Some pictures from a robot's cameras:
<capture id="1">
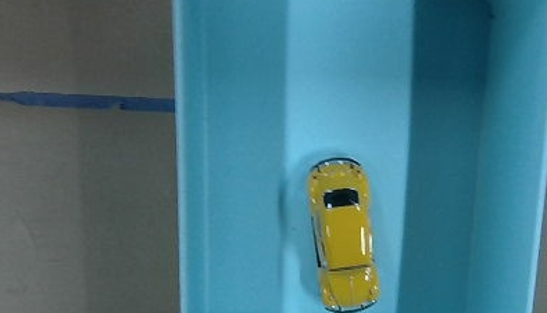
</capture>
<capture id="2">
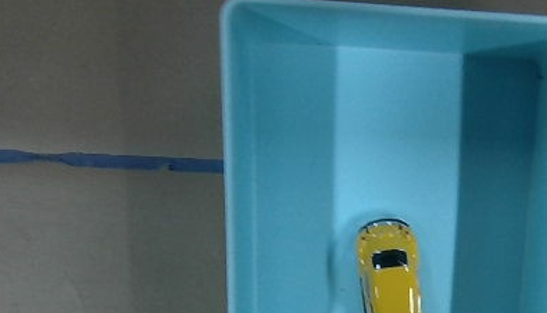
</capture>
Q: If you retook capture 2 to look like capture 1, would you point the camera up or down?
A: down
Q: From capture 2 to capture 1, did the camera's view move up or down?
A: down
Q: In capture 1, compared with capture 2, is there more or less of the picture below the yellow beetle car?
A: more
